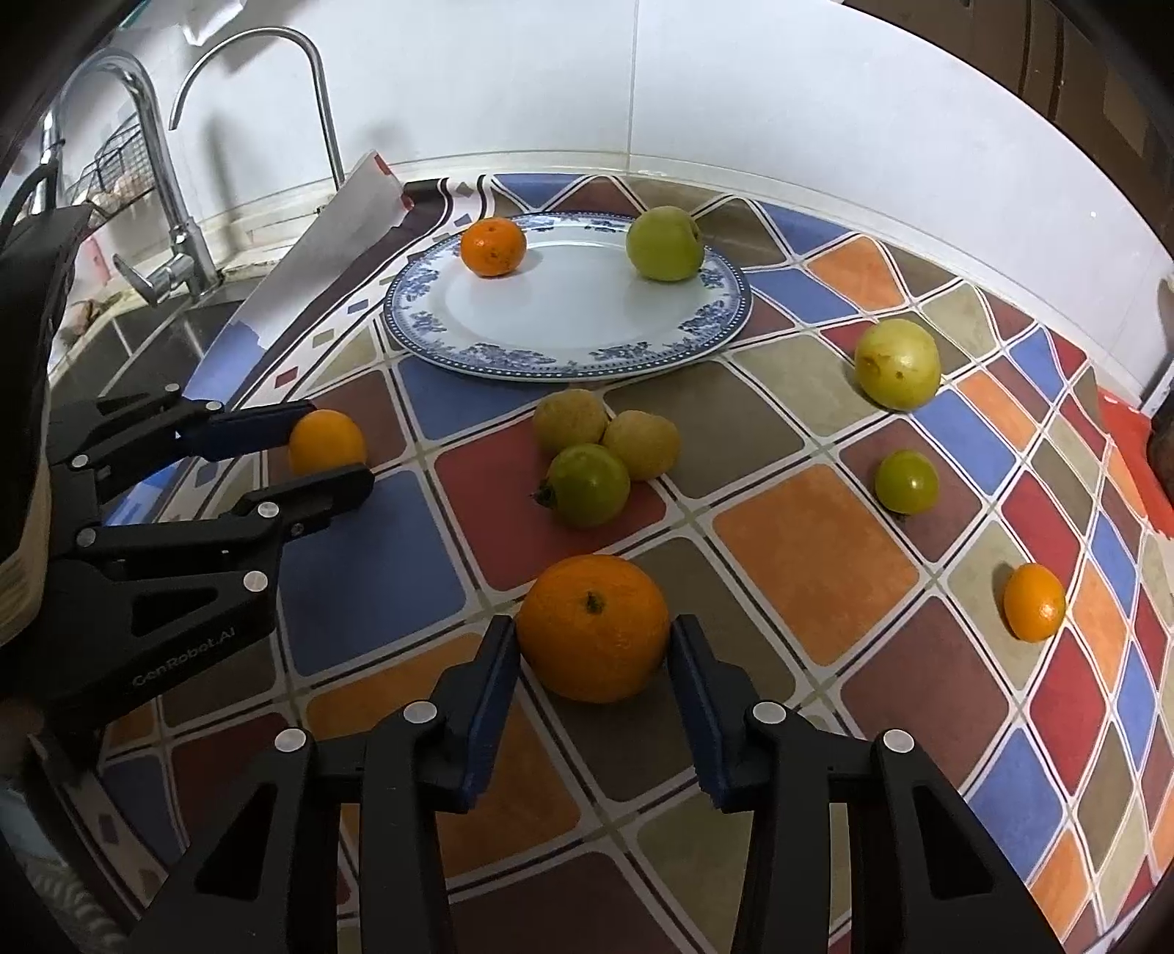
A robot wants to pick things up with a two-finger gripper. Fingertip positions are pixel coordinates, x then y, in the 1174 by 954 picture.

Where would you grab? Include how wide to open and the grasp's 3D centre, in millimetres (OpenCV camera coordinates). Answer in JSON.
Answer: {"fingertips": [[858, 456], [938, 536]], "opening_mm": 52, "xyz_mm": [131, -4, 163]}

